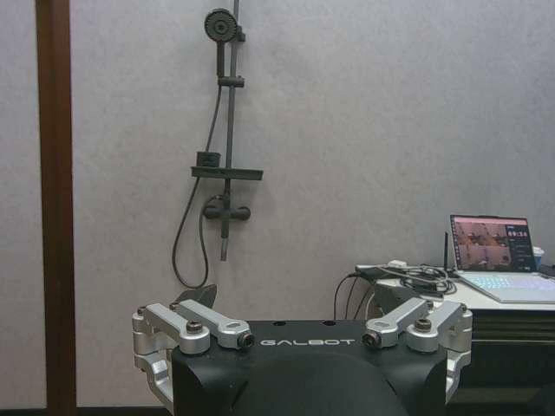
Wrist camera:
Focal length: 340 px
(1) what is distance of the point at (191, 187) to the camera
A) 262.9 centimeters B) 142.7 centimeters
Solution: B
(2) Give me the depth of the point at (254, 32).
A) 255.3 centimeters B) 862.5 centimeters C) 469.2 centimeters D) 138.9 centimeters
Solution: D
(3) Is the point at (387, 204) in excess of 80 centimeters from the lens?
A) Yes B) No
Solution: A
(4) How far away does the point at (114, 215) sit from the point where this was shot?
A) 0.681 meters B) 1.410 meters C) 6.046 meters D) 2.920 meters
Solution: B
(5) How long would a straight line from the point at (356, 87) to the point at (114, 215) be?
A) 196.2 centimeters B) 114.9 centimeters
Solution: B
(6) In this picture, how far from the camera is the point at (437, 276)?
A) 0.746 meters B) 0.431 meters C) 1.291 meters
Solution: C
